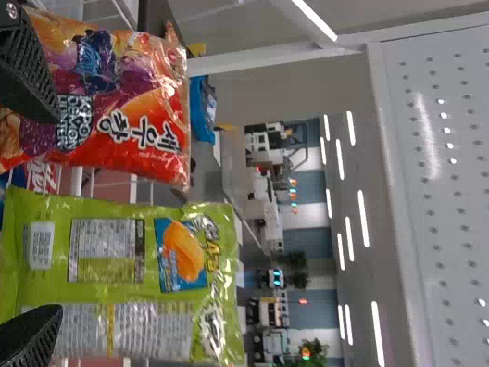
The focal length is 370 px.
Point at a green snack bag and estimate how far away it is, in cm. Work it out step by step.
Pixel: (139, 274)
Edge pixels: (116, 355), (128, 205)
Span in pixels = √((128 - 116)² + (355 - 205)²) = 150 px
Real span ≈ 13.1 cm
Distance from the camera = focal length × real span / span in pixels = 370 × 13.1 / 150 = 32.3 cm
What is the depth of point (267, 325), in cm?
717.7
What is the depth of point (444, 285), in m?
0.32
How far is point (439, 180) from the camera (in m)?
0.34
